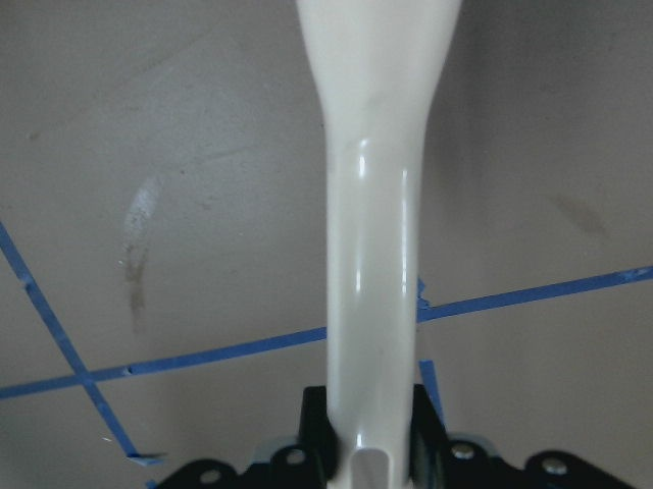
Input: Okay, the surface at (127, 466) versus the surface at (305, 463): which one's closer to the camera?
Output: The surface at (305, 463), I think.
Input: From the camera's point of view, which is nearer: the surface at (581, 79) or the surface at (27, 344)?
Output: The surface at (581, 79), I think.
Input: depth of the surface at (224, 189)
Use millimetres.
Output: 277 mm or so.
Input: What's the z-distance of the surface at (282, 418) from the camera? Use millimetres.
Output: Around 359 mm.
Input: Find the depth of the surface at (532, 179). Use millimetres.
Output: The depth is 276 mm.
